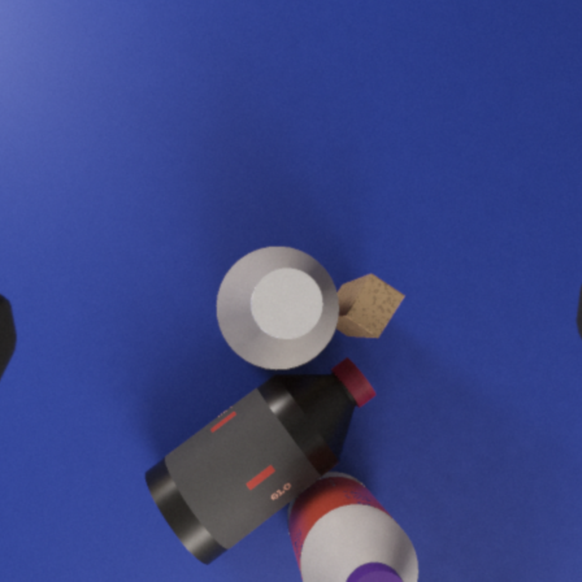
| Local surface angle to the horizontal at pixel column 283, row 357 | 64 deg |
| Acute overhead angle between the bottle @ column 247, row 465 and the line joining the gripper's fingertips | 35 deg |
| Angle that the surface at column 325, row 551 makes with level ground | 60 deg |
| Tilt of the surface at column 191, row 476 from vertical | 57 deg |
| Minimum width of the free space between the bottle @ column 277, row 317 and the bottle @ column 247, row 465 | 0.9 cm |
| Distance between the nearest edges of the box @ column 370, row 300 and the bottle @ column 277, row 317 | 0.7 cm |
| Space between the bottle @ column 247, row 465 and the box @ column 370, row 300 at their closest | 1.4 cm |
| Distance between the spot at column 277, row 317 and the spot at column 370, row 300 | 10.1 cm |
